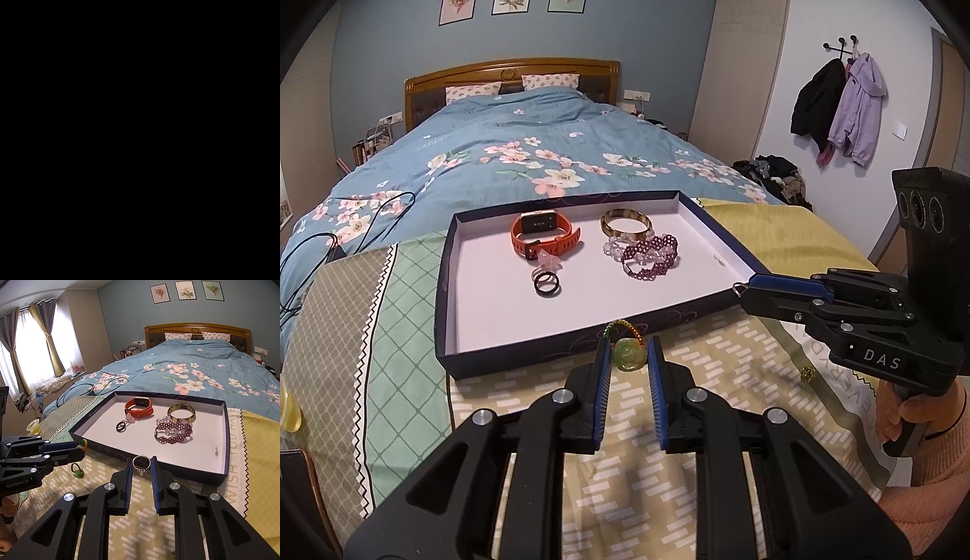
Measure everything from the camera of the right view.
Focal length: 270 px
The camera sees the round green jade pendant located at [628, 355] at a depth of 11.8 cm.
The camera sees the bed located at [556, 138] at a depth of 87.1 cm.
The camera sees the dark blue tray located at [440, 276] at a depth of 17.7 cm.
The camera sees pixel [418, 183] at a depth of 54.8 cm.
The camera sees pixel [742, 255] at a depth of 27.6 cm.
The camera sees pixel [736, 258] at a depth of 28.6 cm.
